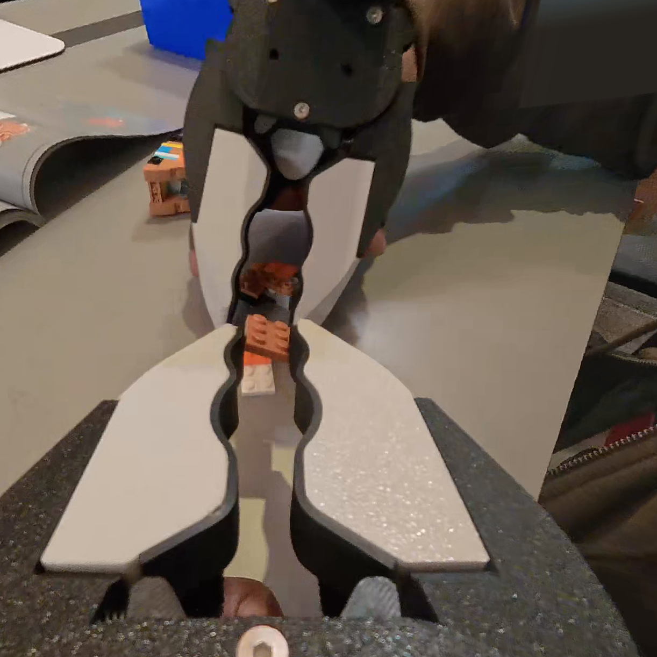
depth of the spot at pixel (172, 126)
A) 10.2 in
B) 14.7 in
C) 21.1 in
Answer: B) 14.7 in
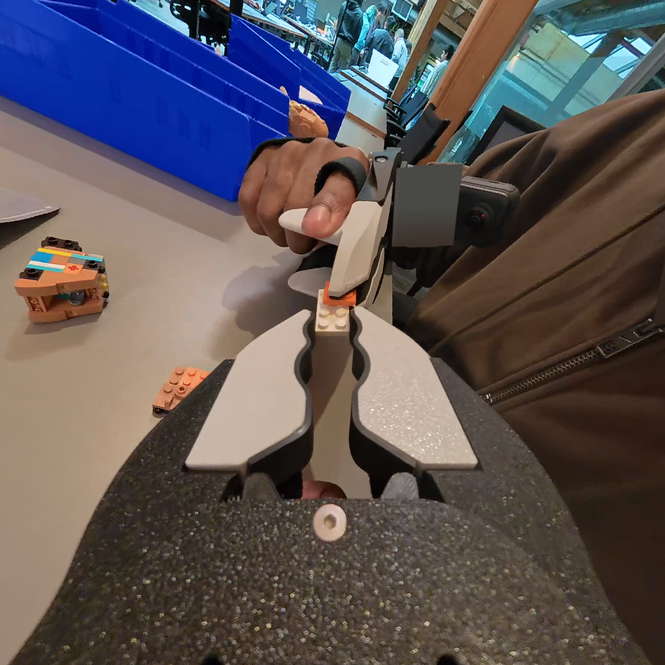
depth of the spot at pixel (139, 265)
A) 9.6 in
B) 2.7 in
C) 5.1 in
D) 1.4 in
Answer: A) 9.6 in
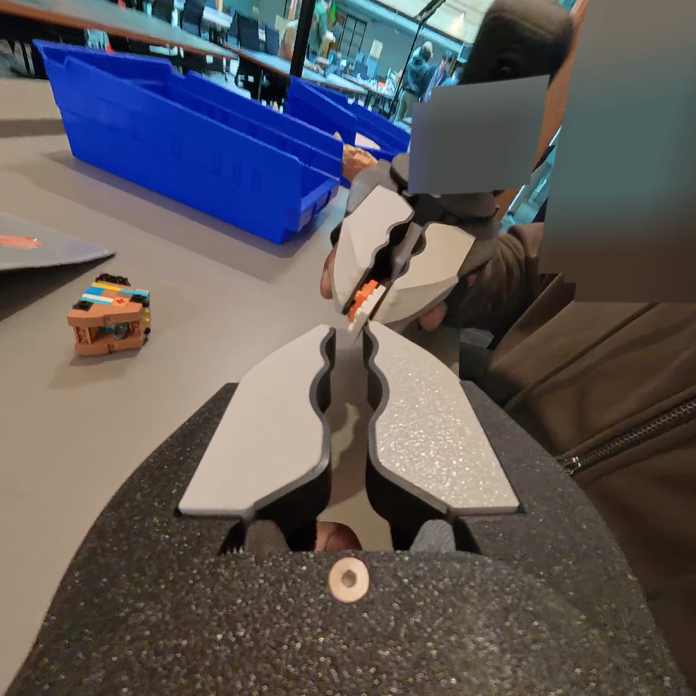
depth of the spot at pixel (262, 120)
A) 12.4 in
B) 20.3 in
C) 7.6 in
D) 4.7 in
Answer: B) 20.3 in
